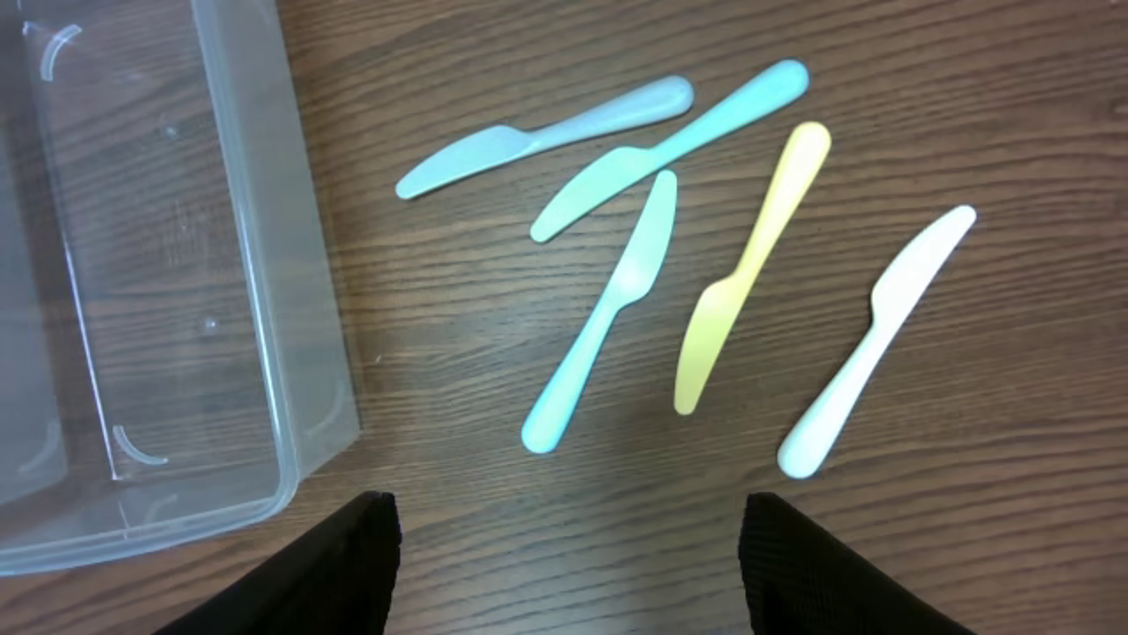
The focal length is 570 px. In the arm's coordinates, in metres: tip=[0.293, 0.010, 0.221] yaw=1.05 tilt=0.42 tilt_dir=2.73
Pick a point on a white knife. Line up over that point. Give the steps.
White knife: pixel (903, 283)
Where the gripper would land: (580, 371)
Error right in the image ≈ 0.174 m
Error up in the image ≈ 0.050 m
Image right, in the arm's axes = (cos(yaw), sin(yaw)) = (cos(1.05), sin(1.05)) = (0.498, 0.867)
Image up, in the arm's axes = (-sin(yaw), cos(yaw)) = (-0.867, 0.498)
Move = error right × image right + error up × image up = 0.174 × (0.498, 0.867) + 0.050 × (-0.867, 0.498) = (0.043, 0.176) m
New position = tip + move = (0.293, 0.010) + (0.043, 0.176) = (0.336, 0.186) m
Length of the move = √(0.043² + 0.176²) = 0.181 m
Lined up before the move (within 0.02 m)? 0.181 ≥ 0.02, so no
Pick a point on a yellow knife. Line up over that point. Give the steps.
Yellow knife: pixel (808, 143)
Where the gripper would land: (580, 371)
Error right in the image ≈ 0.123 m
Error up in the image ≈ 0.126 m
Image right, in the arm's axes = (cos(yaw), sin(yaw)) = (cos(1.05), sin(1.05)) = (0.498, 0.867)
Image up, in the arm's axes = (-sin(yaw), cos(yaw)) = (-0.867, 0.498)
Move = error right × image right + error up × image up = 0.123 × (0.498, 0.867) + 0.126 × (-0.867, 0.498) = (-0.048, 0.169) m
New position = tip + move = (0.293, 0.010) + (-0.048, 0.169) = (0.245, 0.179) m
Length of the move = √((-0.048)² + 0.169²) = 0.176 m
Lined up before the move (within 0.02 m)? 0.176 ≥ 0.02, so no
